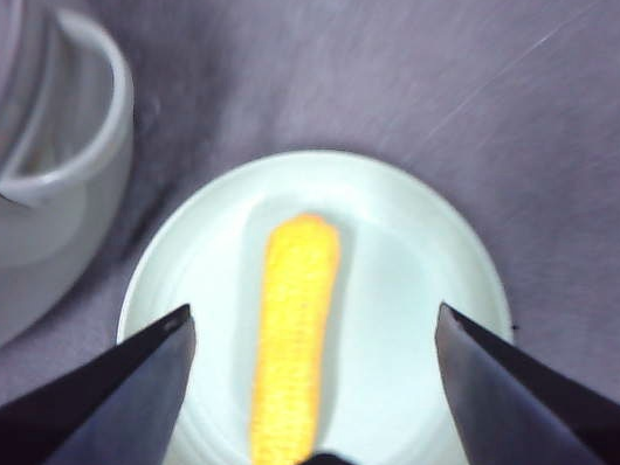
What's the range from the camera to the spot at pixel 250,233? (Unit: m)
0.301 m
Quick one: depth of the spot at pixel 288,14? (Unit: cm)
34.1 cm
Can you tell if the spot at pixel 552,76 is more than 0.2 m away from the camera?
yep
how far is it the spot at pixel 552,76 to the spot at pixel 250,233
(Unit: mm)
213 mm
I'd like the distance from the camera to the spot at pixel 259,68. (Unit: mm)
332 mm
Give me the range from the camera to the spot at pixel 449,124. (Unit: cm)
32.2 cm
